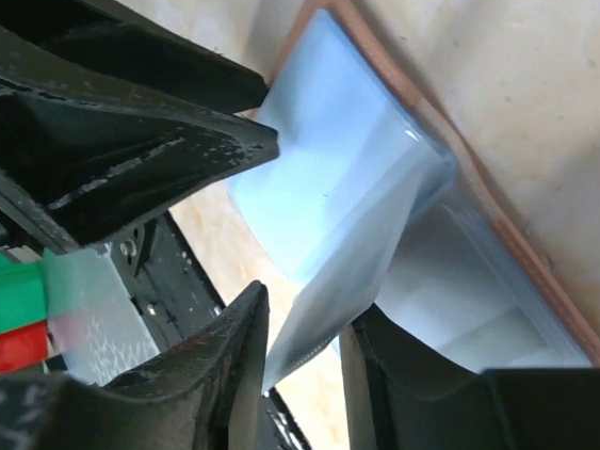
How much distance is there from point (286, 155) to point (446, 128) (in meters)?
0.069

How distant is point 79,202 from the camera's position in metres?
0.159

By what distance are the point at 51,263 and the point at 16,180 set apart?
51.7 centimetres

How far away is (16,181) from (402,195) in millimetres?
117

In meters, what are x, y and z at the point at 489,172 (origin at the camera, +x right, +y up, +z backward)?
(0.055, 0.015, -0.131)

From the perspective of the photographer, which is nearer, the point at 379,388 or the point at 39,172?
the point at 379,388

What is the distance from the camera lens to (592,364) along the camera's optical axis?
11.9 centimetres

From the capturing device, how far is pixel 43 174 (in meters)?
0.150

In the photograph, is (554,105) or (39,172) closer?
(554,105)

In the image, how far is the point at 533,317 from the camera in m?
0.127

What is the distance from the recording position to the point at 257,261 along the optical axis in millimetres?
240

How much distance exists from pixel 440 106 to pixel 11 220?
0.142 meters

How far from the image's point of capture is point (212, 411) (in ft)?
0.225

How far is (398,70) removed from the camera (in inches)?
5.74

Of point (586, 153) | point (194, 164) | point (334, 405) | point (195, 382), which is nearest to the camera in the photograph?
point (195, 382)

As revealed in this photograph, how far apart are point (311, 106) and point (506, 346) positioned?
10.4cm

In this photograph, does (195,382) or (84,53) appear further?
(84,53)

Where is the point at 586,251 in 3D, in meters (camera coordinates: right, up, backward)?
(0.074, -0.007, -0.116)

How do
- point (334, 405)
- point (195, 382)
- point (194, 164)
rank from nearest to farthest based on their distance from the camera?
point (195, 382) → point (194, 164) → point (334, 405)

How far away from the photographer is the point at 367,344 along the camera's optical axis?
0.092 m

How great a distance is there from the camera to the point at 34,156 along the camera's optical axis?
0.484 ft

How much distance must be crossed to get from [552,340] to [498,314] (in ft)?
0.054

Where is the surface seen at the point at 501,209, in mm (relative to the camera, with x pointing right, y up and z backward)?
(58, 4, -131)
